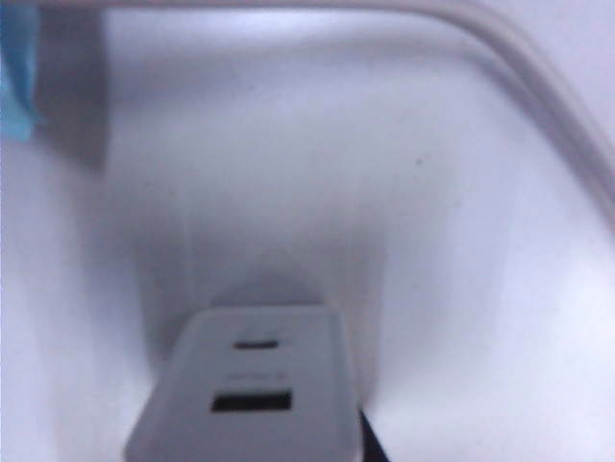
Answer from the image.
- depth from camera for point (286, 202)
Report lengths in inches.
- Approximately 3.5 in.
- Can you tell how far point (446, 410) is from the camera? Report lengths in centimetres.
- 10.8 cm from the camera.
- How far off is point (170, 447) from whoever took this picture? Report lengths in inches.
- Point (170, 447) sits about 2.4 in away.
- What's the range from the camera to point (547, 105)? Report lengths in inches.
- 3.3 in from the camera.
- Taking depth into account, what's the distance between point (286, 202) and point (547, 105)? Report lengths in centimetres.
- Approximately 5.4 cm.
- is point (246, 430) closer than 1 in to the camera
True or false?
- False
